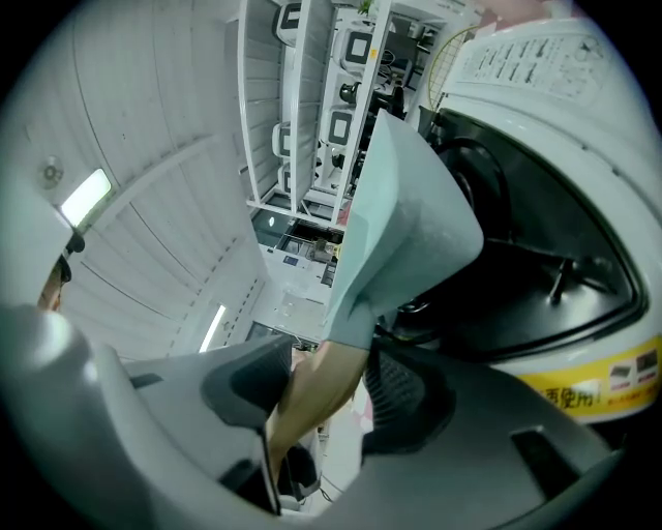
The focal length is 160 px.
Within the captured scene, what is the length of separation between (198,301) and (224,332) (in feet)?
4.887

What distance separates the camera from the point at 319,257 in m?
5.363

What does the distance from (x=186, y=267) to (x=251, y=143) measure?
1974 mm

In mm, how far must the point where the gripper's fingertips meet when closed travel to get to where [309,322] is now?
3950

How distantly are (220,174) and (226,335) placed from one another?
3567mm

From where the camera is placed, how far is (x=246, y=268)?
371.4 centimetres

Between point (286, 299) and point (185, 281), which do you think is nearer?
point (185, 281)

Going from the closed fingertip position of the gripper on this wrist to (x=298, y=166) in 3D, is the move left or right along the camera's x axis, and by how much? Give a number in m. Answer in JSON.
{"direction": "left", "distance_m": 0.257}

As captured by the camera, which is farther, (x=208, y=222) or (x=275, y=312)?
(x=275, y=312)

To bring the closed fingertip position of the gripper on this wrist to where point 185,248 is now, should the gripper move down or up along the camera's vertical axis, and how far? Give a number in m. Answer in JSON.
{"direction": "up", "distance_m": 0.245}

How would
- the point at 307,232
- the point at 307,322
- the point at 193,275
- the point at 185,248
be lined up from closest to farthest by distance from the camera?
the point at 185,248
the point at 193,275
the point at 307,322
the point at 307,232

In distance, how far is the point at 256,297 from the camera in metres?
4.265

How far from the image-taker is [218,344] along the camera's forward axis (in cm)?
295.3

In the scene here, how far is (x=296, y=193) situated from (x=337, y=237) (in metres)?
4.589

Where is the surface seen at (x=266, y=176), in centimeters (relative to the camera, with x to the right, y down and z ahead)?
(-67.8, -92.3, 149.0)

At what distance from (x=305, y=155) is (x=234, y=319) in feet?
13.472

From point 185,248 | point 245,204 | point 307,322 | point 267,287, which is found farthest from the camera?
point 267,287

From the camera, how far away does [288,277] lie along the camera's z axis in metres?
4.749

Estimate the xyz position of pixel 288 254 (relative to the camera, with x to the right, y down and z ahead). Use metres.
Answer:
(-1.430, -0.290, 5.283)

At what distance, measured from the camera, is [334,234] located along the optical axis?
19.697 ft

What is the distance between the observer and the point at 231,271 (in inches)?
120.67

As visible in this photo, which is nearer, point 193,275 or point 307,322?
point 193,275

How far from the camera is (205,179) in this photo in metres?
1.700

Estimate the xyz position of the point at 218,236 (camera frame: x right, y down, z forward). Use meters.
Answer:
(-1.950, -0.458, 2.404)

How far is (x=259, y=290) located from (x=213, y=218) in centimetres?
273.0

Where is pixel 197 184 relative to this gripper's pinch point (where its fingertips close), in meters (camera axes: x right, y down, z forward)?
(-1.776, -1.100, 1.496)

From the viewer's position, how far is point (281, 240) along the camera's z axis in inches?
219.30
